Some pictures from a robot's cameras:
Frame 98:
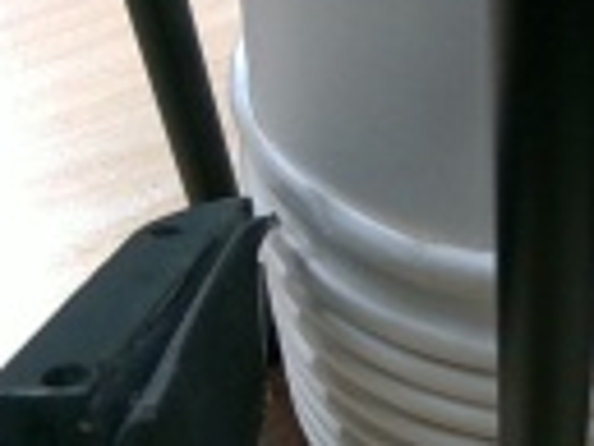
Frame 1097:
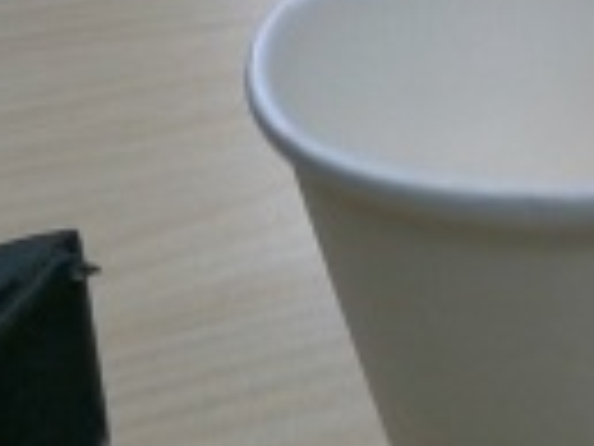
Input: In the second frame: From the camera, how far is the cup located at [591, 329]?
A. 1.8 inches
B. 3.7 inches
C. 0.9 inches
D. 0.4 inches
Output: B
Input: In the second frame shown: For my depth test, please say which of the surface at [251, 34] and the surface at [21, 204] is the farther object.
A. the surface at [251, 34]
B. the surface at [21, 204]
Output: A
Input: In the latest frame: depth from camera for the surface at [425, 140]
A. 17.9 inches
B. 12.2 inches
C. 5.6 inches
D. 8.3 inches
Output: C
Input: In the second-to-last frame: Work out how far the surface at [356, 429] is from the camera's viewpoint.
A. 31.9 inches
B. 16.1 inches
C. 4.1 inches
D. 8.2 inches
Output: C
